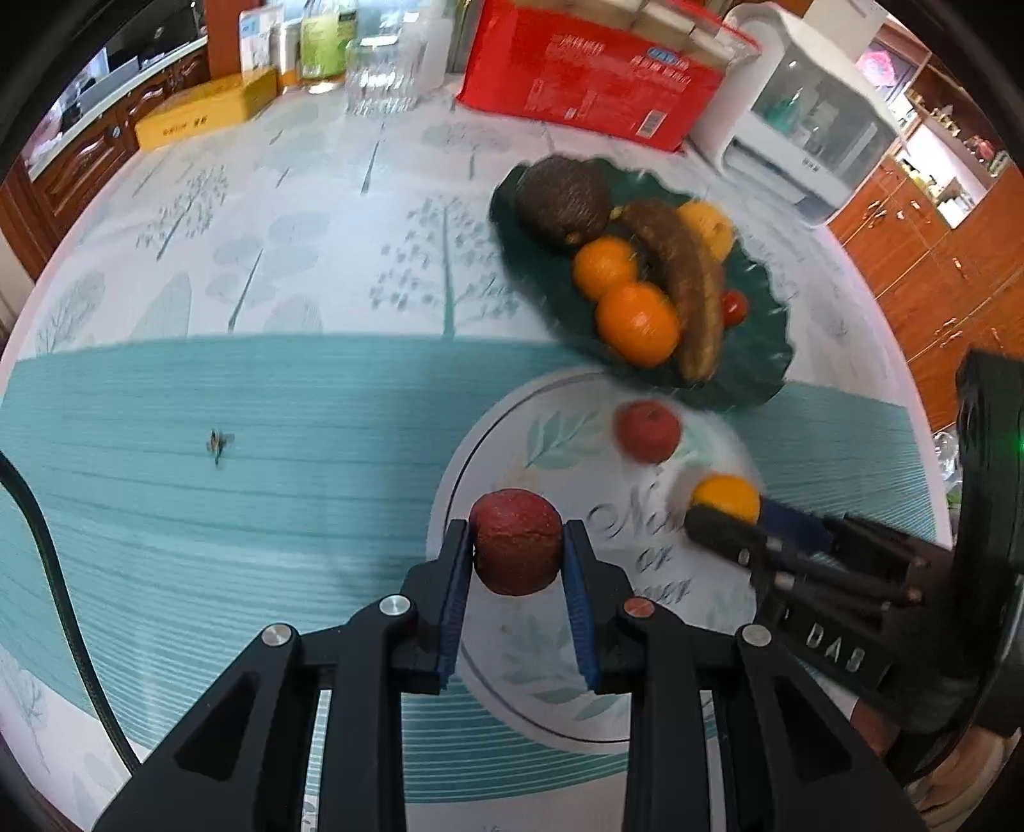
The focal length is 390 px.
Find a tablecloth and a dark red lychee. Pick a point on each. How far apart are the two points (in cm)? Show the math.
Tablecloth: at (192, 487), depth ≈ 14.2 cm
Dark red lychee: at (516, 540), depth ≈ 10.7 cm
Difference in the image plane ≈ 15.4 cm
Depth difference = 14.2 - 10.7 = 3.5 cm
Distance = sqrt(difference in the image plane^2 + depth difference^2) = sqrt(15.4^2 + 3.5^2) = 15.8 cm
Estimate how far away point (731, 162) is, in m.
0.380
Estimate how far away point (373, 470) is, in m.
0.168
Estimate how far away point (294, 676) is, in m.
0.055
